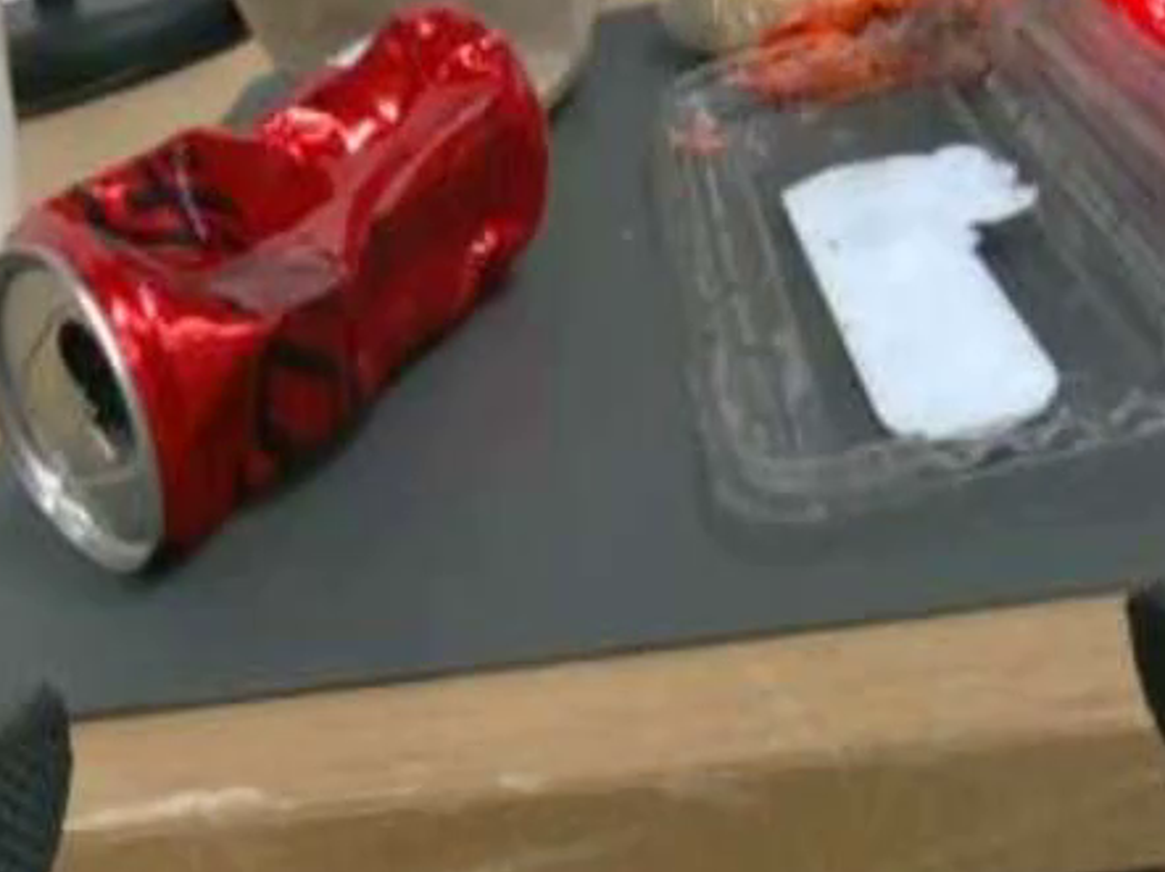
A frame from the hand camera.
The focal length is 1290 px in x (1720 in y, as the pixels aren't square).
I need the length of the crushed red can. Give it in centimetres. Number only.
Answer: 14.2
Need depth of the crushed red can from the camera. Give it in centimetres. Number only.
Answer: 24.5
